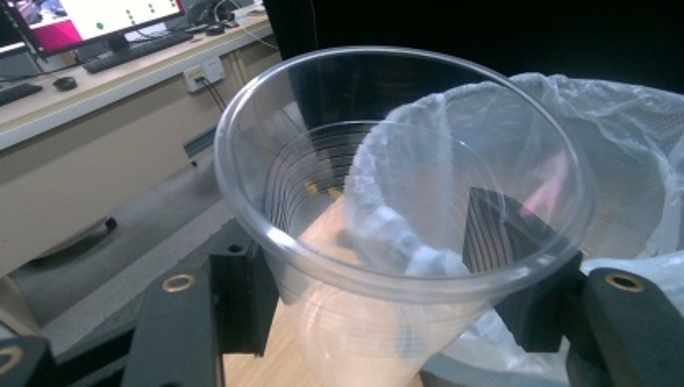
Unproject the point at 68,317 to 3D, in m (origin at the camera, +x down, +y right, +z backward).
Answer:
(0.489, -1.082, -1.390)

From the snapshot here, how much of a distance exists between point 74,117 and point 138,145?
0.752ft

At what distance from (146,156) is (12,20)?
61.9cm

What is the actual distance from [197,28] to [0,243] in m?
1.106

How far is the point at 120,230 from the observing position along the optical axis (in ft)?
5.844

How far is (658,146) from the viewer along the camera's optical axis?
0.836ft

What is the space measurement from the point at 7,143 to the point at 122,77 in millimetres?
391

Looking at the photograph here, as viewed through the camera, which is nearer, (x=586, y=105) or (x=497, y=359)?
(x=497, y=359)

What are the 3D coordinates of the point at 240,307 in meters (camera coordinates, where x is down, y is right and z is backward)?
(0.025, -0.022, -0.078)

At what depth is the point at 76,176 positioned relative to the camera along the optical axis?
122.6cm

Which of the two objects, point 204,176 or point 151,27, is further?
point 204,176

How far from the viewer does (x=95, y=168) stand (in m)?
1.262

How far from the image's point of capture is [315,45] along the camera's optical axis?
1423 millimetres

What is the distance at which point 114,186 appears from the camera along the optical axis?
132.7cm

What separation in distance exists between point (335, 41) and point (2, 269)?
4.601 ft

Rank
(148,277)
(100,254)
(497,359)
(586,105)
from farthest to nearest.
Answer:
(100,254), (148,277), (586,105), (497,359)

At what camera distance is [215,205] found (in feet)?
5.930

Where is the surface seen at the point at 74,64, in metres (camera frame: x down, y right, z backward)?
(-0.547, -1.136, -1.500)

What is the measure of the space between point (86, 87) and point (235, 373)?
1.224 metres

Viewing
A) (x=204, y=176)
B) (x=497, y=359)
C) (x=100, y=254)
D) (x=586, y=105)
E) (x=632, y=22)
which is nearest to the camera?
(x=497, y=359)

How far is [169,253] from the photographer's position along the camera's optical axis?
5.188 ft

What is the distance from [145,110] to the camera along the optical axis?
52.07 inches
